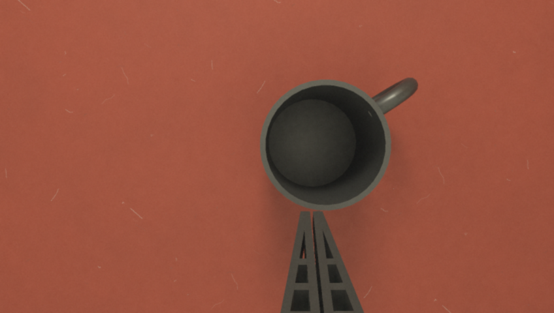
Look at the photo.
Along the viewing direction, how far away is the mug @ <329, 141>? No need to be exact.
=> 33 centimeters
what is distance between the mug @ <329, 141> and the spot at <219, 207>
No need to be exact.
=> 10 centimeters
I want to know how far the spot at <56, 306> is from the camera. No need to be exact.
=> 34 centimeters
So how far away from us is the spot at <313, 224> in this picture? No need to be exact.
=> 16 centimeters
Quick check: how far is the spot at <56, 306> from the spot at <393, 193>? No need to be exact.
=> 27 centimeters
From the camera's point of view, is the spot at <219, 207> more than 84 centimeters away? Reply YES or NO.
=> NO
